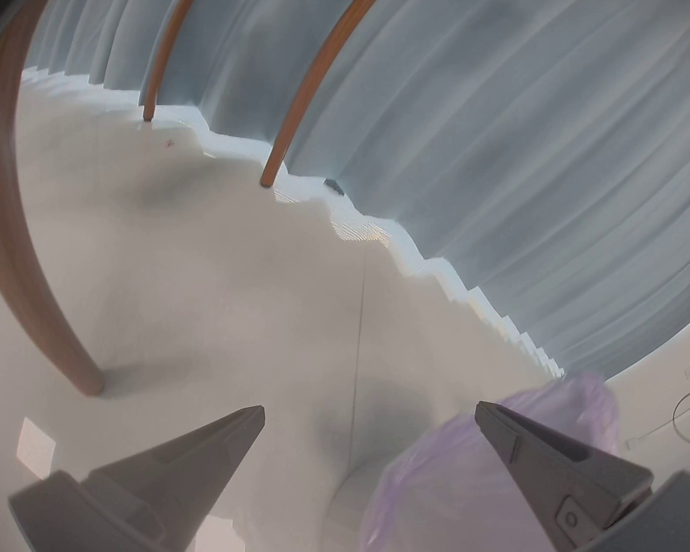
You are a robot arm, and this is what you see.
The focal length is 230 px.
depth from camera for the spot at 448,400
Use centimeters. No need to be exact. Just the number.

36

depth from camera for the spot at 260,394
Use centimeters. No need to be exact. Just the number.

22

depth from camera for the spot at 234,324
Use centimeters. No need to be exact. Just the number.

26

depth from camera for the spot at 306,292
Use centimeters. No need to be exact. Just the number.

35

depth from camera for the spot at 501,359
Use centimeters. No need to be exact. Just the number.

58

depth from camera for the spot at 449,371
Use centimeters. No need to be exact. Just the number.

42

